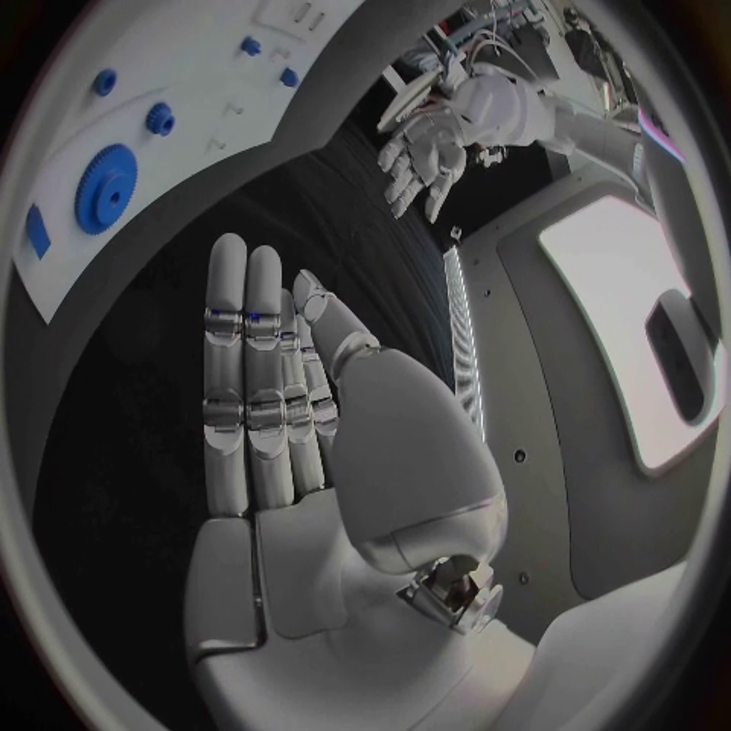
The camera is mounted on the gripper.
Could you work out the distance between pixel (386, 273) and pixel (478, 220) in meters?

2.10

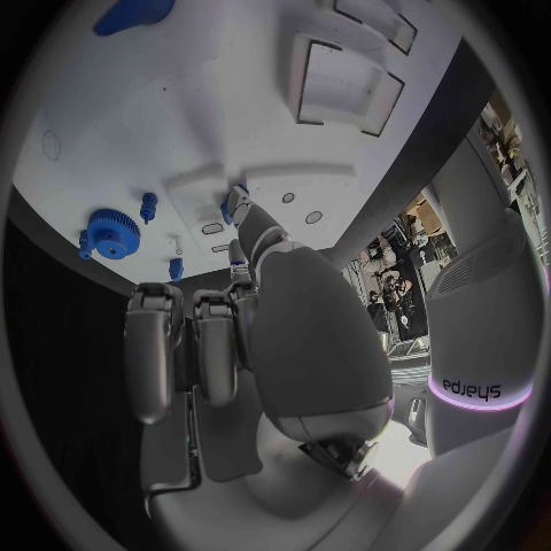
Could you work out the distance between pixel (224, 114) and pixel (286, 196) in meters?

0.08

